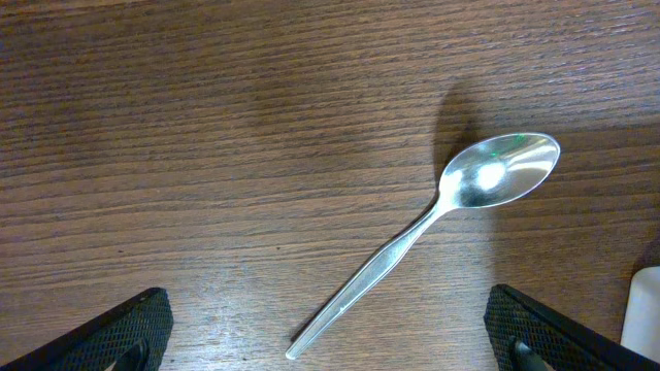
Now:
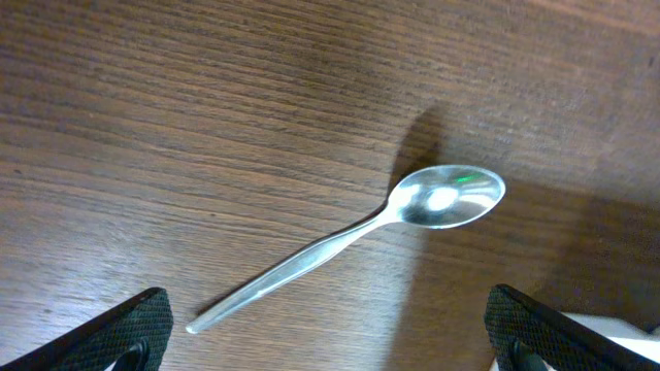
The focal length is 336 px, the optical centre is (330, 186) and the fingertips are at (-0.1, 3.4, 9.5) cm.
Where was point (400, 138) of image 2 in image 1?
[431, 126]
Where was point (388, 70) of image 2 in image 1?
[397, 66]
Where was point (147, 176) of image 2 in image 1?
[215, 229]
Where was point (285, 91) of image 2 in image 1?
[307, 118]
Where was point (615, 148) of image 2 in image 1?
out of view
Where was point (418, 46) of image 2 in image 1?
[420, 33]
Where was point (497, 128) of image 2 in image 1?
[535, 83]
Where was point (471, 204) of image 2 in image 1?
[527, 172]
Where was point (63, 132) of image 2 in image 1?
[142, 210]
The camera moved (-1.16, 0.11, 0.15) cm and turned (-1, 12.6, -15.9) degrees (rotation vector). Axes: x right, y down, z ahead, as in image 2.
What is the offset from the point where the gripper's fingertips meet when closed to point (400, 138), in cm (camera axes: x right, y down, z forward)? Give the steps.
Same point in image 1: (431, 126)
Lens distortion: small
Corrected for the turn = (431, 126) rotated by (1, -12.6, 15.9) degrees = (368, 142)
Parallax in x = 368 - 400 = -32 px
Pixels from centre = 368 - 330 = 38 px
Depth = (focal length * move right - pixels from centre * move ahead) / parallax = (336 * (-1.16) - 38 * 0.15) / (-32) = (-389.76 - 5.7) / (-32) = -395.46 / (-32) = 12.4 cm
Right of the camera = (x - centre x) * depth / focal length = (400 - 330) * 12.4 / 336 = 2.6 cm
Down from the camera = (y - centre y) * depth / focal length = (138 - 186) * 12.4 / 336 = -1.8 cm
From the fingertips = (right, down, depth) - fingertips = (2.6, -1.8, 12.4) - (-0.1, 3.4, 9.5) = (2.7, -5.2, 2.9) cm
Would the fingertips close on that exact spot? no
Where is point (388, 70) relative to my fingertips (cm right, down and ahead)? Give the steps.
Same point in image 1: (397, 66)
Lens distortion: small
Corrected for the turn = (397, 66) rotated by (1, -12.6, 15.9) degrees = (354, 75)
Parallax in x = 354 - 388 = -34 px
Pixels from centre = 354 - 330 = 24 px
Depth = (focal length * move right - pixels from centre * move ahead) / parallax = (336 * (-1.16) - 24 * 0.15) / (-34) = (-389.76 - 3.6) / (-34) = -393.36 / (-34) = 11.6 cm
Right of the camera = (x - centre x) * depth / focal length = (388 - 330) * 11.6 / 336 = 2.0 cm
Down from the camera = (y - centre y) * depth / focal length = (70 - 186) * 11.6 / 336 = -4.0 cm
From the fingertips = (right, down, depth) - fingertips = (2.0, -4.0, 11.6) - (-0.1, 3.4, 9.5) = (2.1, -7.4, 2.1) cm
Would the fingertips close on that exact spot? no
